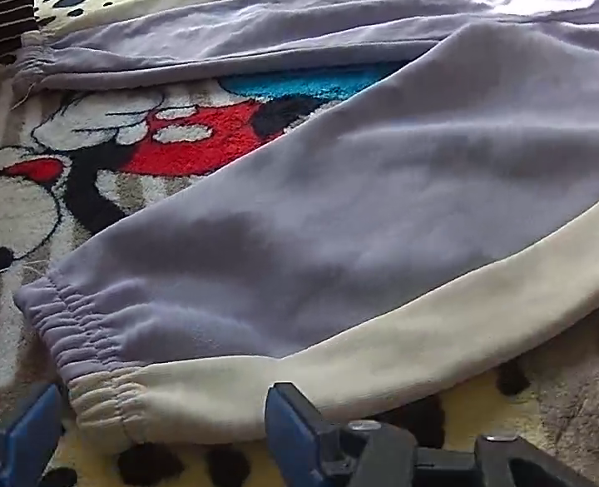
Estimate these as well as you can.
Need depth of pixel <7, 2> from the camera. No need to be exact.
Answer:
440 millimetres.
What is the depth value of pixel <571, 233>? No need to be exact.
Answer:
252 millimetres.
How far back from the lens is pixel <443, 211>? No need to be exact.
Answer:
268 millimetres.
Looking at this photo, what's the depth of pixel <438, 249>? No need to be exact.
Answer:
253 millimetres.
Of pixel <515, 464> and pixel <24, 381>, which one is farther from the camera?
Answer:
Pixel <24, 381>.
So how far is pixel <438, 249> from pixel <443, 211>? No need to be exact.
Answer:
23 millimetres.
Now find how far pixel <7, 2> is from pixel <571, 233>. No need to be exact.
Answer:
444 millimetres.
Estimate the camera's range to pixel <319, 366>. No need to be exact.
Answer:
212 millimetres.
